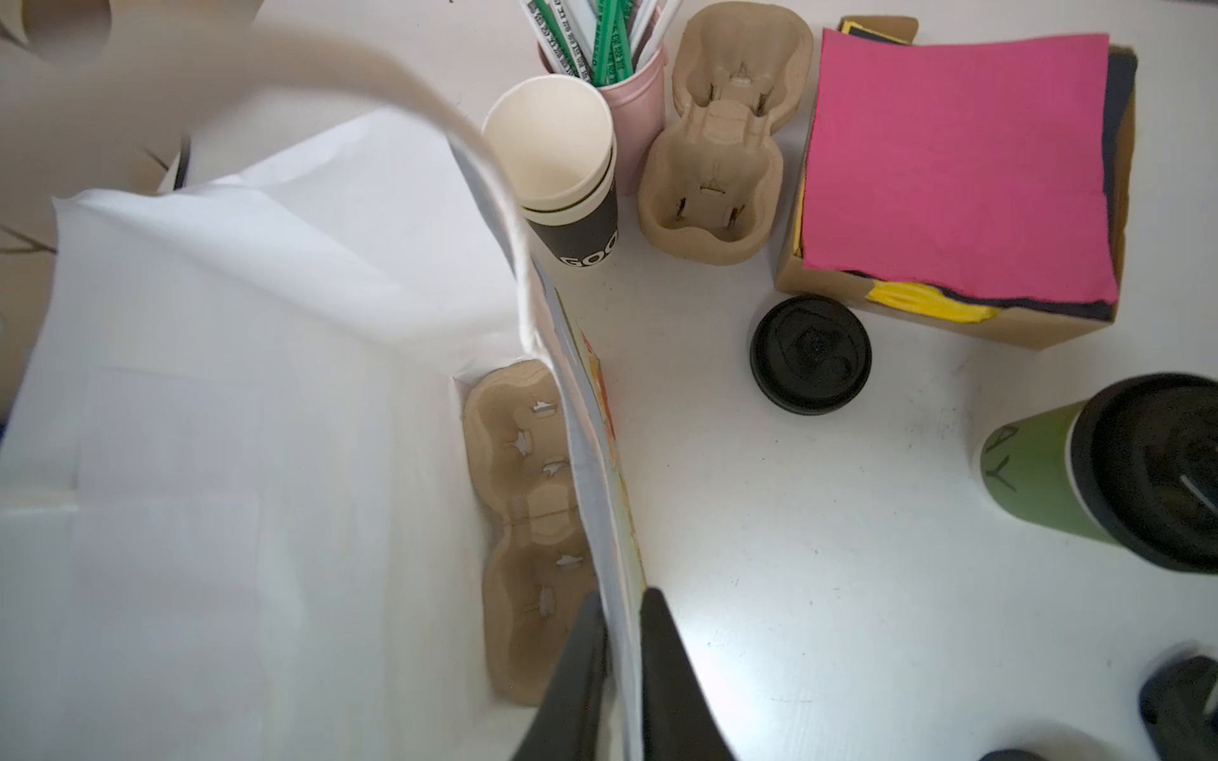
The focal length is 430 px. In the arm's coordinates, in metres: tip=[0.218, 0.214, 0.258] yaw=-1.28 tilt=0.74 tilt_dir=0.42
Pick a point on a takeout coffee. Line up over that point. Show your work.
Takeout coffee: pixel (1028, 474)
Spot straight below the gripper: (656, 526)
Error right in the picture ~ 0.227 m
Error up in the picture ~ 0.032 m
Picture right, in the arm's axes = (cos(yaw), sin(yaw)) = (cos(-1.28), sin(-1.28)) = (0.287, -0.958)
Picture up, in the arm's axes = (-sin(yaw), cos(yaw)) = (0.958, 0.287)
Move = error right * picture right + error up * picture up = 0.227 * (0.287, -0.958) + 0.032 * (0.958, 0.287) = (0.096, -0.208) m
New position = tip + move = (0.218, 0.214) + (0.096, -0.208) = (0.314, 0.006) m
Length of the move = sqrt(0.096**2 + (-0.208)**2) = 0.229 m
Lined up already (within 0.02 m)? 0.229 >= 0.02, so no
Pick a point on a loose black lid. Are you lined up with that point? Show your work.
Loose black lid: pixel (811, 356)
Spot straight below the gripper: (656, 526)
Error right in the picture ~ 0.120 m
Error up in the picture ~ 0.116 m
Picture right, in the arm's axes = (cos(yaw), sin(yaw)) = (cos(-1.28), sin(-1.28)) = (0.287, -0.958)
Picture up, in the arm's axes = (-sin(yaw), cos(yaw)) = (0.958, 0.287)
Move = error right * picture right + error up * picture up = 0.120 * (0.287, -0.958) + 0.116 * (0.958, 0.287) = (0.146, -0.082) m
New position = tip + move = (0.218, 0.214) + (0.146, -0.082) = (0.364, 0.132) m
Length of the move = sqrt(0.146**2 + (-0.082)**2) = 0.167 m
Lined up (within 0.02 m)? 0.167 >= 0.02, so no
